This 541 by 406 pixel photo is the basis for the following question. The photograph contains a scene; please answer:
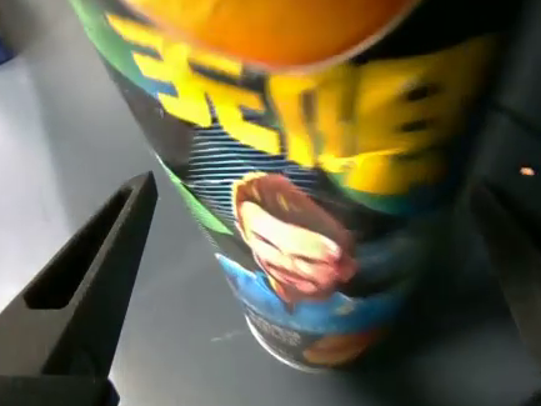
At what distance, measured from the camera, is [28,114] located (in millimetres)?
304

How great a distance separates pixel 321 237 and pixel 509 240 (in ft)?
0.159

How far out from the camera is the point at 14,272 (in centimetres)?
22.8

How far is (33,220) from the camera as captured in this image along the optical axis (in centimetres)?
24.8

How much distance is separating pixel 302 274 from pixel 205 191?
30mm

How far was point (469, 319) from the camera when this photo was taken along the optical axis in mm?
161

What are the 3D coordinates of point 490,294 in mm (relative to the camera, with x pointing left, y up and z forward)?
(-92, -38, 165)

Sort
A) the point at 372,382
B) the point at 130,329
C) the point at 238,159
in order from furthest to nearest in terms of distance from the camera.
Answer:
the point at 130,329 → the point at 372,382 → the point at 238,159

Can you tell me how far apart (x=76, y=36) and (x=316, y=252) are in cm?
33.9

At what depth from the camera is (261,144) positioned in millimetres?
66

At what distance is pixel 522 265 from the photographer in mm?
90

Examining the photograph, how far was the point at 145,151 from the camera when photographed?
0.259 m

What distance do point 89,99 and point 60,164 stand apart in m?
0.058

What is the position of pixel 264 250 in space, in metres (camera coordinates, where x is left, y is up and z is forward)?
(0.001, -0.011, 0.091)

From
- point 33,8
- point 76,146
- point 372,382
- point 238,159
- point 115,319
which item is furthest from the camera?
point 33,8

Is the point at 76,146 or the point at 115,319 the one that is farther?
the point at 76,146

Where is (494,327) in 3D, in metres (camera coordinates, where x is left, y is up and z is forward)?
(-0.089, -0.050, 0.158)

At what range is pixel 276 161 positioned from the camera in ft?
0.226

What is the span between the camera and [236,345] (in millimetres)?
175

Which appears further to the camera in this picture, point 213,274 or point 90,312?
point 213,274

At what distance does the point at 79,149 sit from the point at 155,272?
0.119 m

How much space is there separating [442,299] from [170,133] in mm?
141

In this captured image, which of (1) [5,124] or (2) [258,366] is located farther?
(1) [5,124]
